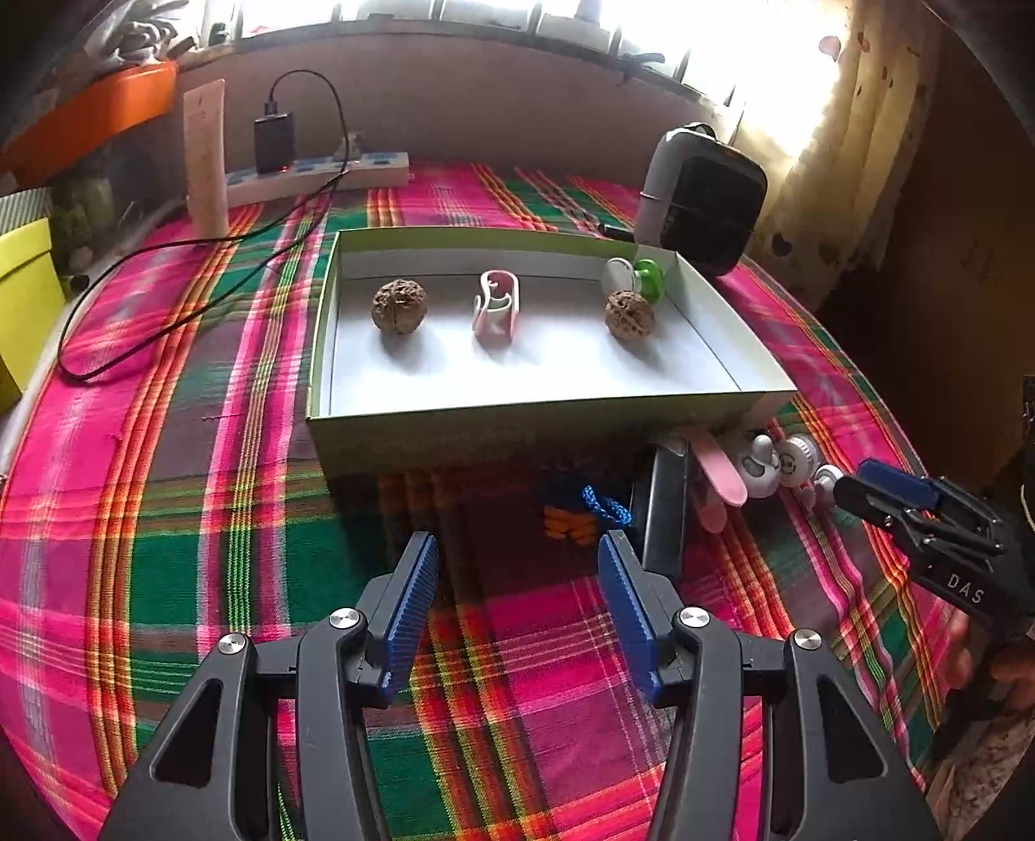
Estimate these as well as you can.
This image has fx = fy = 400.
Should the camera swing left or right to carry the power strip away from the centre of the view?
Right.
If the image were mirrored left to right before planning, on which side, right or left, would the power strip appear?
Right.
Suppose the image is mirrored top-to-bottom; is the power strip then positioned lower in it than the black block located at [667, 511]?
Yes.
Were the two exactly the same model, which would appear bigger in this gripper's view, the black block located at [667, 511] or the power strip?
The black block.
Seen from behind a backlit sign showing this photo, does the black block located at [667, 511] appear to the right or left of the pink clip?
Left.
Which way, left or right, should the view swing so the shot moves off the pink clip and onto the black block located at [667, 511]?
Right.
